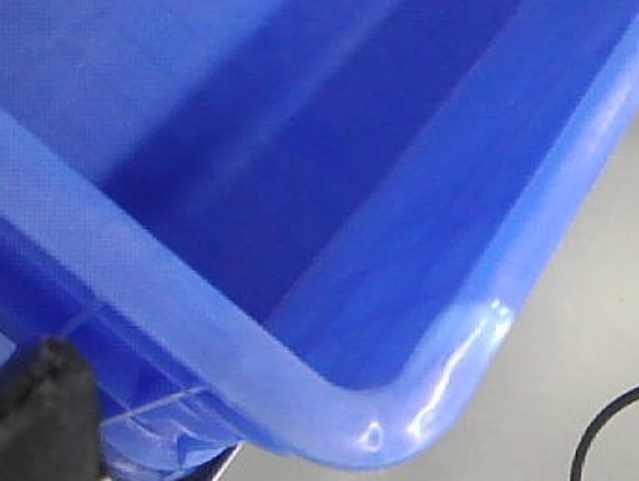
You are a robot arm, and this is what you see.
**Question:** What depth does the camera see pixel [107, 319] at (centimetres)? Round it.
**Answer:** 19 centimetres or so.

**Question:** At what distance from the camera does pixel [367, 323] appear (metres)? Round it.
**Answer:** 0.24 metres or so.

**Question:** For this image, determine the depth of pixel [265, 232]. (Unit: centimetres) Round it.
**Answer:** Estimated at 35 centimetres.

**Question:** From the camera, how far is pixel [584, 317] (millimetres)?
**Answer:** Its depth is about 1223 millimetres.

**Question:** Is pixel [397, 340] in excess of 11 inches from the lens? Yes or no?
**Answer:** no

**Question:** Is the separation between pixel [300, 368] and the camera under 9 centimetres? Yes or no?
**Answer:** no

